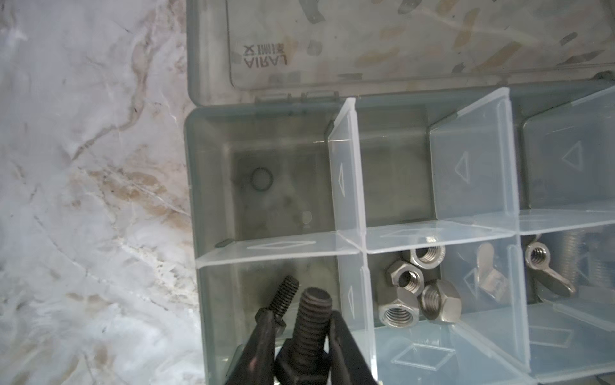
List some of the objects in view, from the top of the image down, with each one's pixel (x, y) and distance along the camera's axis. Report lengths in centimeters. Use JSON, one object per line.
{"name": "silver hex nut", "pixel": [430, 258], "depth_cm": 14.1}
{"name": "silver hex nut", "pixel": [401, 273], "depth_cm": 13.9}
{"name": "silver hex nut", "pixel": [440, 302], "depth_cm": 13.1}
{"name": "silver hex nut", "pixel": [398, 307], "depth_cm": 12.9}

